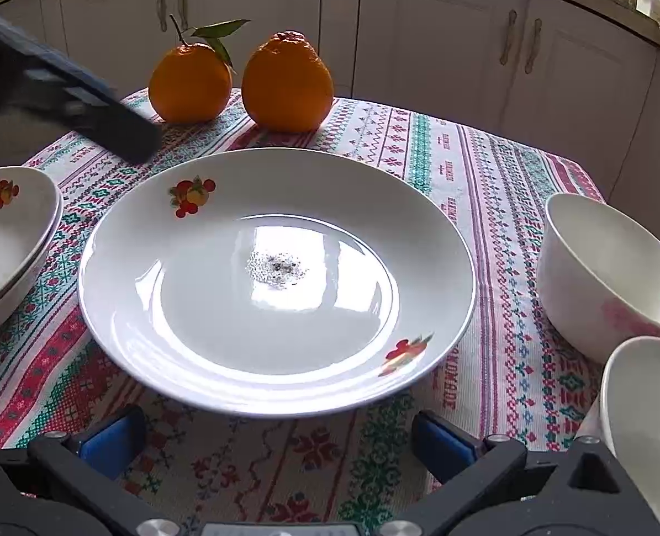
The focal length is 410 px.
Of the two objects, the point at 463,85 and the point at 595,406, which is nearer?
the point at 595,406

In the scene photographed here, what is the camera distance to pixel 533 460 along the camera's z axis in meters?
0.082

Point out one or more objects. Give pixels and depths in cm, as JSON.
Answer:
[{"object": "cloth-covered desk", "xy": [488, 170], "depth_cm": 35.0}, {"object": "central plate", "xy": [278, 280], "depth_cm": 20.4}]

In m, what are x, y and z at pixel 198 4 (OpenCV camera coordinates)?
(-0.295, -0.664, 0.826)

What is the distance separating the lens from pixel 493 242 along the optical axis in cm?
26.0

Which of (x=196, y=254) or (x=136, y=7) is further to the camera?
(x=136, y=7)

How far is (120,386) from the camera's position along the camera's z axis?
0.149 m

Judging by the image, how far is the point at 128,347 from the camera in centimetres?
13.7

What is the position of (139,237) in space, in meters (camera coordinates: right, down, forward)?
(-0.097, -0.018, 0.196)

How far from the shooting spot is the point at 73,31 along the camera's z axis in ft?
2.842

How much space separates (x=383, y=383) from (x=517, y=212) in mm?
222

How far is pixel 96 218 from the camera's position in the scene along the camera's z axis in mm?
238

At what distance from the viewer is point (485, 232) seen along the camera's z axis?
270 mm

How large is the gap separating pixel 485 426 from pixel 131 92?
3.902 ft

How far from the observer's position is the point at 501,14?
74.4 cm

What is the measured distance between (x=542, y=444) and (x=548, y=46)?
956 millimetres

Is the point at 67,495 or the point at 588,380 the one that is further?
the point at 588,380

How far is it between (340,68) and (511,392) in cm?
91.2
